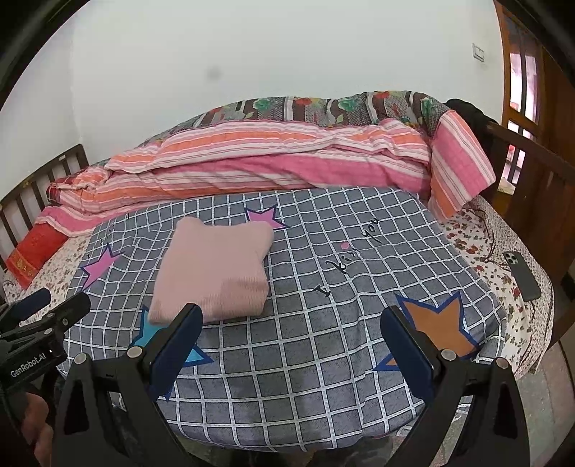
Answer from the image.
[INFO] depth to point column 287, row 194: 56.8 cm
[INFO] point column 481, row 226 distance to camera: 44.6 cm
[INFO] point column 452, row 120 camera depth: 40.4 cm
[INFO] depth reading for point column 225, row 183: 59.4 cm
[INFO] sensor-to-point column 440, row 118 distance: 43.4 cm
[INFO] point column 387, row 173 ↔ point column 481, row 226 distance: 31.6 cm
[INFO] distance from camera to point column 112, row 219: 54.2 cm
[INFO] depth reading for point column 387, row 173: 54.9 cm
